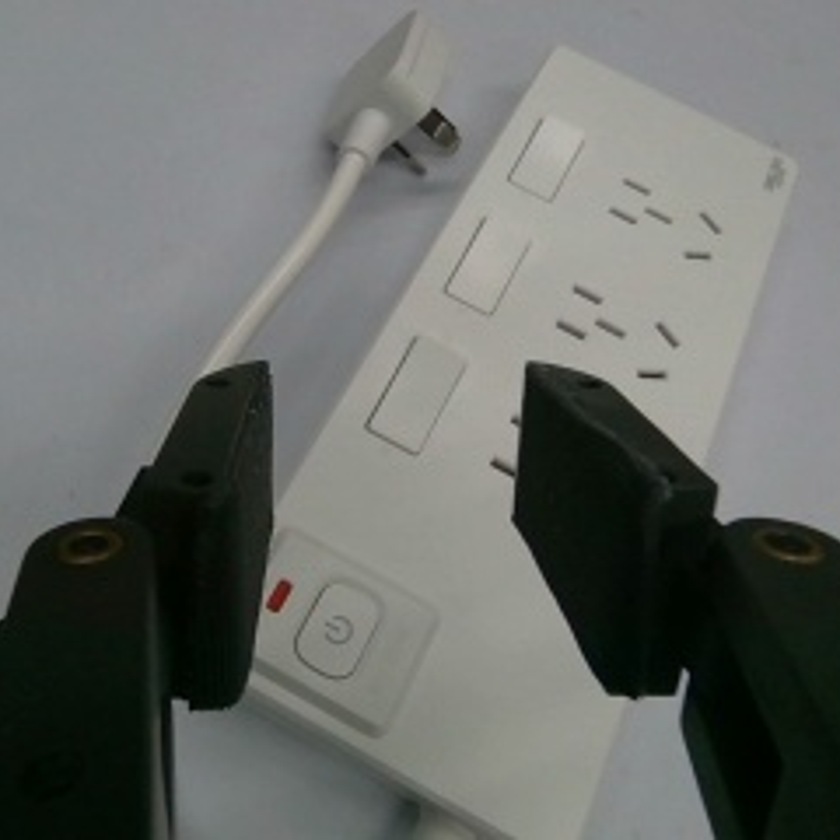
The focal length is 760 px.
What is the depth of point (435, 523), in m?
0.168
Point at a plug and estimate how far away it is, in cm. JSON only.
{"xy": [400, 78], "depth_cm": 20.6}
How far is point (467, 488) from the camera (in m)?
0.172
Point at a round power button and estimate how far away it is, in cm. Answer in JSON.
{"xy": [341, 631], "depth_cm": 15.3}
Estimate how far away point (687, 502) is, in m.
0.077
